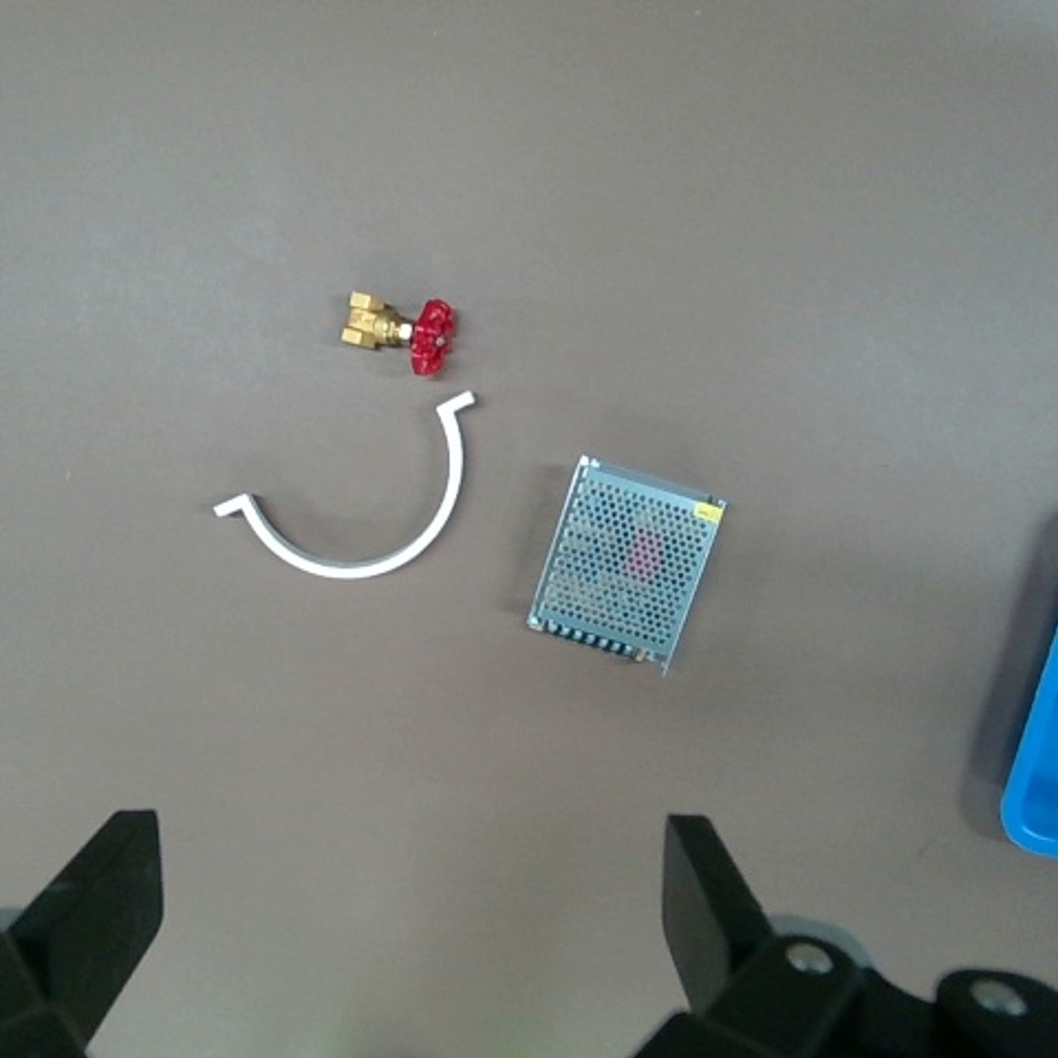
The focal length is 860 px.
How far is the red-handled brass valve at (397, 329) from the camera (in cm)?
59.2
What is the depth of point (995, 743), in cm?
63.8
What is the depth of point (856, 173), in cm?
58.0
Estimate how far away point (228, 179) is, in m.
0.589
